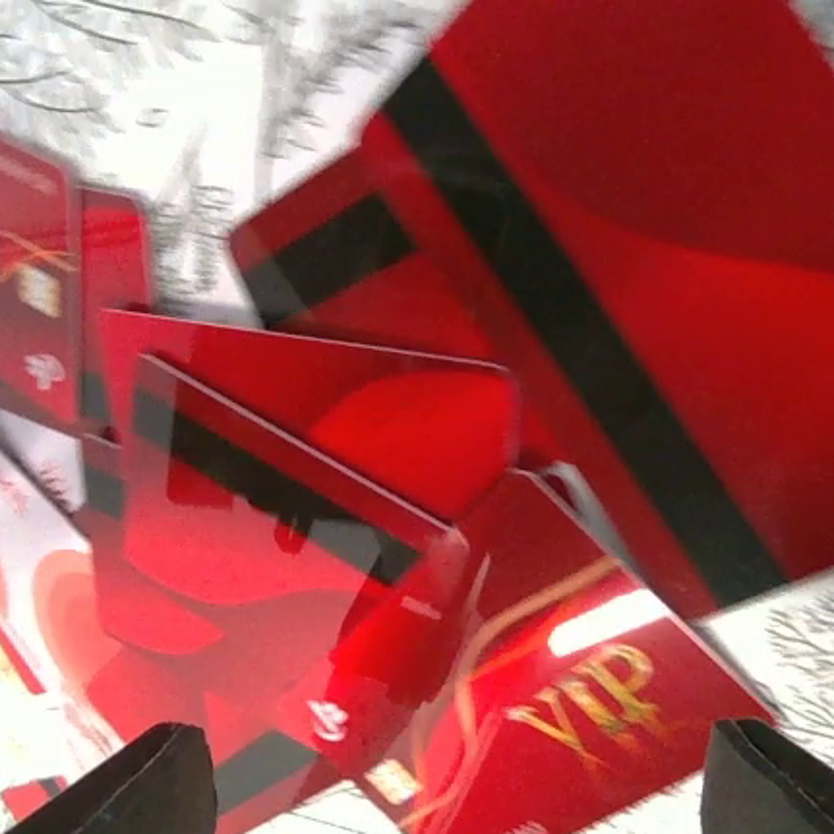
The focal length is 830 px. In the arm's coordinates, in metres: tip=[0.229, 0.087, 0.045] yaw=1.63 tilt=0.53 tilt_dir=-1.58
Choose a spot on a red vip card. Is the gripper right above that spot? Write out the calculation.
Red vip card: pixel (763, 357)
Where the gripper would land: (602, 603)
Gap right in the picture ≈ 0.019 m
Gap up in the picture ≈ 0.041 m
Picture right, in the arm's axes = (cos(yaw), sin(yaw)) = (cos(1.63), sin(1.63)) = (-0.059, 0.998)
Picture up, in the arm's axes = (-sin(yaw), cos(yaw)) = (-0.998, -0.059)
Move = gap right × picture right + gap up × picture up = 0.019 × (-0.059, 0.998) + 0.041 × (-0.998, -0.059) = (-0.042, 0.017) m
New position = tip + move = (0.229, 0.087) + (-0.042, 0.017) = (0.187, 0.104) m
Length of the move = √((-0.042)² + 0.017²) = 0.045 m
Lined up (within 0.02 m)? 0.045 ≥ 0.02, so no
